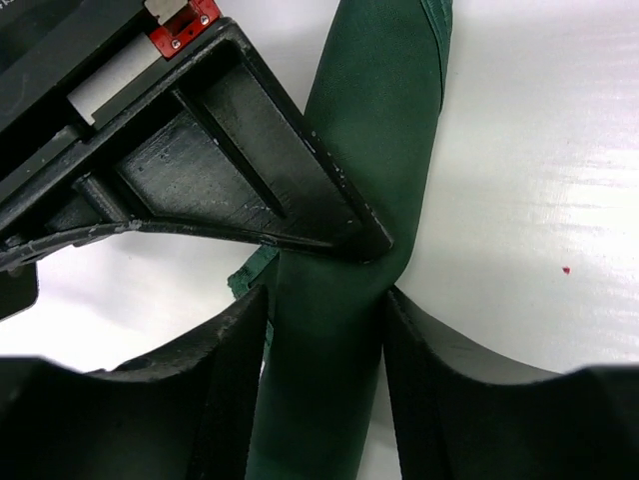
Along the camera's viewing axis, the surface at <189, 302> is 21.0 cm out.
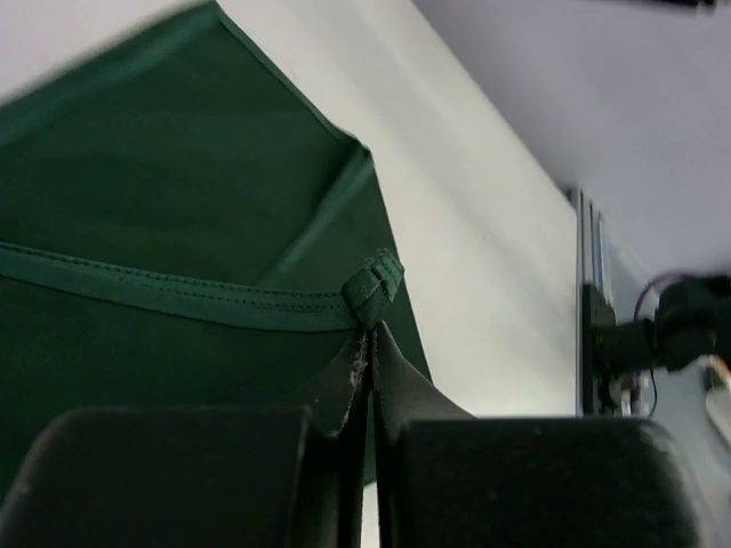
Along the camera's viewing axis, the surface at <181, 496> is 3.1 cm out.
